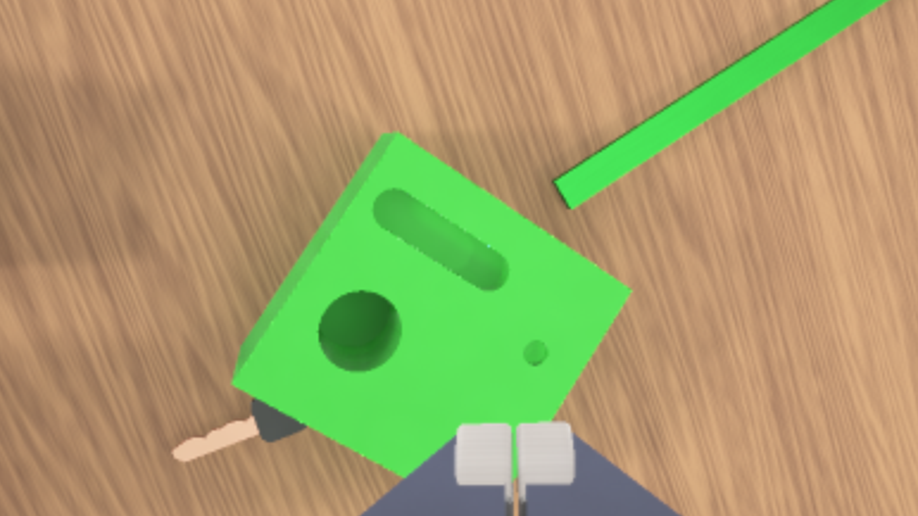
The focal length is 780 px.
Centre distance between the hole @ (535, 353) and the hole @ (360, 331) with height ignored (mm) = 62
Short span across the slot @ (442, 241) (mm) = 14
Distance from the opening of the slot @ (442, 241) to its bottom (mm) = 8
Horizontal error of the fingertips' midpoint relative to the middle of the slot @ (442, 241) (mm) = 22
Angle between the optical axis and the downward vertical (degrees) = 15
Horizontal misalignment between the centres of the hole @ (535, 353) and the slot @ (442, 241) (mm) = 53
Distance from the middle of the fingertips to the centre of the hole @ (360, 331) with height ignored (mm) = 19
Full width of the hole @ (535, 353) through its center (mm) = 9
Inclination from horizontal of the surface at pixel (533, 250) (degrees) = 0
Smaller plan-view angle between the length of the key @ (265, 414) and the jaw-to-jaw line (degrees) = 16
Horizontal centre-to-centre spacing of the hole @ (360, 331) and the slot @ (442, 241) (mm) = 41
